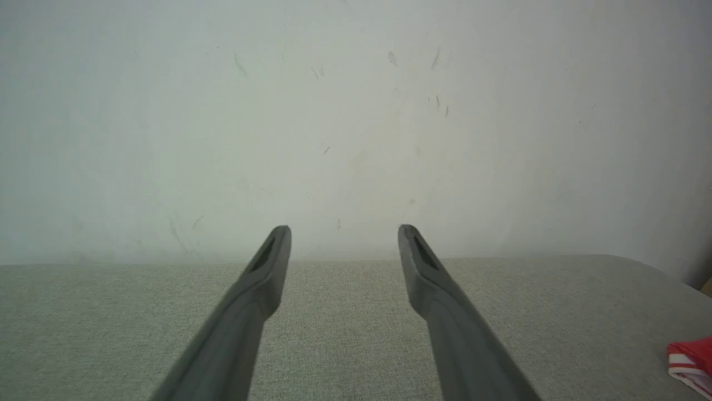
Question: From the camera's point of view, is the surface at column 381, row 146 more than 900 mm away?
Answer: nope

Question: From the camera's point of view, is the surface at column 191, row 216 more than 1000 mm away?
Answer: nope

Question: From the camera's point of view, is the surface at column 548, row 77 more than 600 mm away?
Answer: nope

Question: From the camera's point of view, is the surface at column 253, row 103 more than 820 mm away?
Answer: nope

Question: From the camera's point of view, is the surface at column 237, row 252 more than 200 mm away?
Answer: yep

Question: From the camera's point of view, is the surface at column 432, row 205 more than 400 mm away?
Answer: yep

